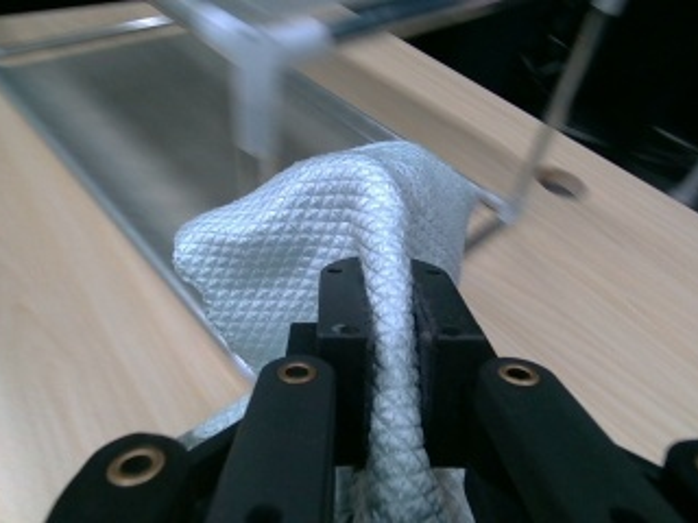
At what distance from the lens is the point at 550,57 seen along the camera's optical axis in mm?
1603

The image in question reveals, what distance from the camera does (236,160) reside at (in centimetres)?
41.4

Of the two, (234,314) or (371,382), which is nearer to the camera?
(371,382)

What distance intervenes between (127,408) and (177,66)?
40.3cm

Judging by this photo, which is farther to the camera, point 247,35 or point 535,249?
point 535,249

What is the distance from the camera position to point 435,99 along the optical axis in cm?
54.0

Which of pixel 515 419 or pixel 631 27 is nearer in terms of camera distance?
pixel 515 419

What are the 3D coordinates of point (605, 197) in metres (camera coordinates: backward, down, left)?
(-0.450, -0.060, -0.239)

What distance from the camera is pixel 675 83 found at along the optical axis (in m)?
1.430

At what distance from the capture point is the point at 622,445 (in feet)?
0.918

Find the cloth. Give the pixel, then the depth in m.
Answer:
(308, 251), 0.130 m

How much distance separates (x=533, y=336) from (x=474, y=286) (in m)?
0.053

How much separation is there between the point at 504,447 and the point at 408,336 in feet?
0.103

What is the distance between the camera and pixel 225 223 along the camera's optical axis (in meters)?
0.131

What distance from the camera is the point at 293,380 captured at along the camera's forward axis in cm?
7.0

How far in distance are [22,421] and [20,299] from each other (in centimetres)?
8.5

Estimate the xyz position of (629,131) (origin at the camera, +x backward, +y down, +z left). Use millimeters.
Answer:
(-1560, -421, -908)

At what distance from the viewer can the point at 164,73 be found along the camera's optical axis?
50.4 centimetres
